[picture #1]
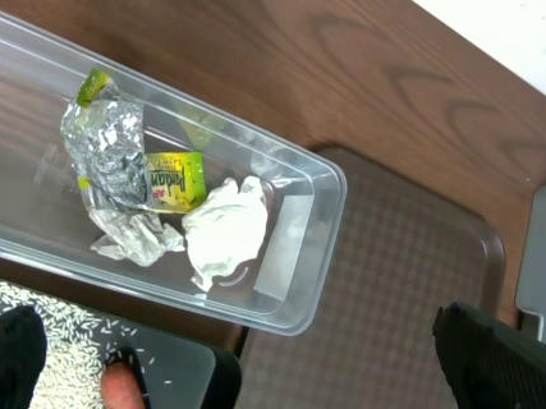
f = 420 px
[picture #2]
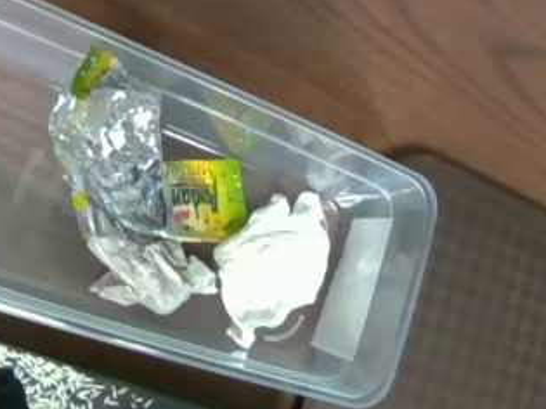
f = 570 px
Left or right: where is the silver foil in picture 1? left
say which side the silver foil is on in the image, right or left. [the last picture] left
